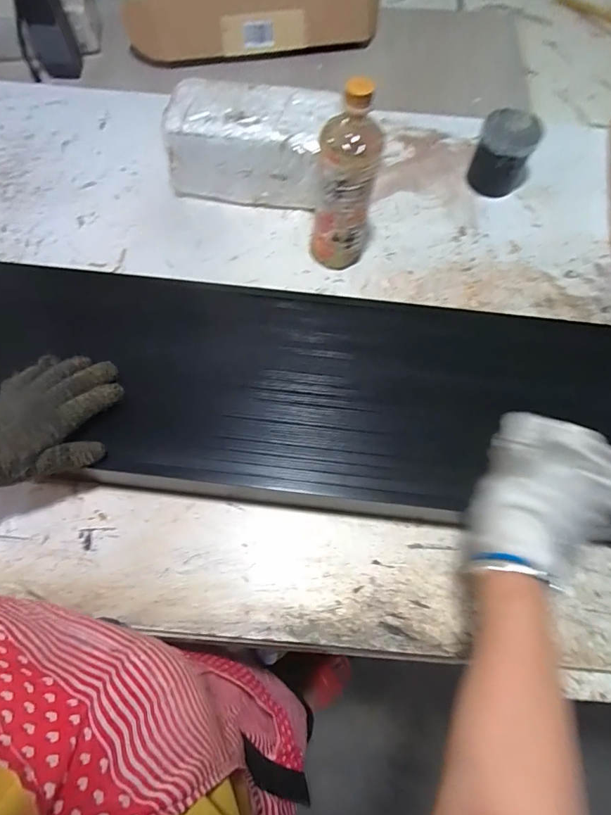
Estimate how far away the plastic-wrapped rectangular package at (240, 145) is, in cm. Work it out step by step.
Opposite edges: (163, 113), (338, 113)
Actual span ≈ 24.2 cm
Span in the image = 338 - 163 = 175 px
Focal length ≈ 430 px
Depth = focal length · actual span / span in the image = 430 · 24.2 / 175 = 59.5 cm
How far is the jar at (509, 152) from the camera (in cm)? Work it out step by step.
Opposite edges: (519, 109), (489, 198)
Actual span ≈ 13.6 cm
Span in the image = √((519 - 489)² + (198 - 109)²) = 94 px
Depth = focal length · actual span / span in the image = 430 · 13.6 / 94 = 62.2 cm
